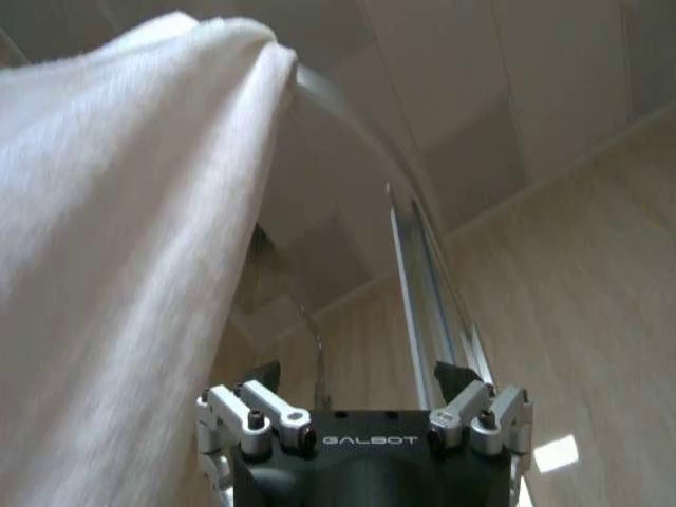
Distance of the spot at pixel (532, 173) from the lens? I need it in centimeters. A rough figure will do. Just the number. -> 113
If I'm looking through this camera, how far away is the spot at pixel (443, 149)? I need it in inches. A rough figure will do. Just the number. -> 43
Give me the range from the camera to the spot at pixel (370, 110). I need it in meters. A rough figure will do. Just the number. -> 1.05
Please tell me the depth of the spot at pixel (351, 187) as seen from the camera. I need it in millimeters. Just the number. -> 1150
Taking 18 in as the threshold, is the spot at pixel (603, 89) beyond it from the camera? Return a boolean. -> True
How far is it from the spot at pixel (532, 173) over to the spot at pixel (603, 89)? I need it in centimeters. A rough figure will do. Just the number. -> 25
